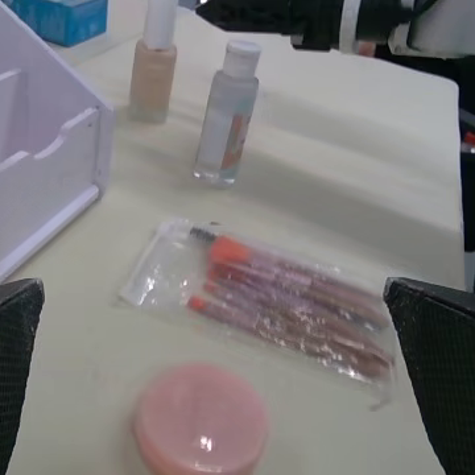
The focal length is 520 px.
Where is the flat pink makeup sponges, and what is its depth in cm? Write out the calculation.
Pixel: (199, 429)
Endpoints: (138, 398), (259, 458)
Span in the image = sqrt((259 - 138)^2 + (458 - 398)^2) = 135 px
Physical span ≈ 5.5 cm
Distance from the camera = focal length * physical span / span in the image = 520 * 5.5 / 135 = 21.2 cm
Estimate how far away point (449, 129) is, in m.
0.538
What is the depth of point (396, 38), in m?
0.365
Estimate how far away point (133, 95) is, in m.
0.456
